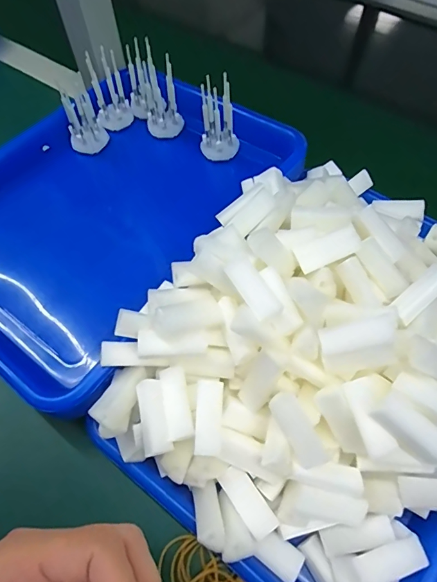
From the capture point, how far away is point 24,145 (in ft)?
1.346

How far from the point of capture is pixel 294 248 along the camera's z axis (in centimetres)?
29.6

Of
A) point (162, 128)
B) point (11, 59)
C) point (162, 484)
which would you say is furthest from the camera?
point (11, 59)

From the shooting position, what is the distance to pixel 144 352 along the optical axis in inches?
10.13

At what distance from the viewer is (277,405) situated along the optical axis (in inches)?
9.94

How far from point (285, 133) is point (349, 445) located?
11.19 inches

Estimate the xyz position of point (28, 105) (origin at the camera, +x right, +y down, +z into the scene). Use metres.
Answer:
(-0.276, -0.270, 0.590)

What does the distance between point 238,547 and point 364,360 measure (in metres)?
0.136

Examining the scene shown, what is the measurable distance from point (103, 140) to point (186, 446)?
13.10 inches

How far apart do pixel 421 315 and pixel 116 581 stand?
0.242 m

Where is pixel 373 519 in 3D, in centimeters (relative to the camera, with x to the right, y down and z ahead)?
(9.8, 14.5, 25.8)

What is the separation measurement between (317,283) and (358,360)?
58 millimetres

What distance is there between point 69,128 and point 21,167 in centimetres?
6.4

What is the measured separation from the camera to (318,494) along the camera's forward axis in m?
0.251

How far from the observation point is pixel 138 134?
1.525ft

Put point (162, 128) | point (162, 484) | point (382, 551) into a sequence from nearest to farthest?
point (382, 551) < point (162, 484) < point (162, 128)

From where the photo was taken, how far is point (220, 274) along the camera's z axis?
10.77 inches

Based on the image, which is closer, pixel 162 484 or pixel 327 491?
pixel 327 491

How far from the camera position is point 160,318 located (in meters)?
0.253

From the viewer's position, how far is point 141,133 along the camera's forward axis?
0.466 m

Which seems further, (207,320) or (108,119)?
(108,119)

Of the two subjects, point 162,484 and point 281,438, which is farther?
point 162,484

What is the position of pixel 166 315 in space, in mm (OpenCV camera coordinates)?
(-32, 15, 255)
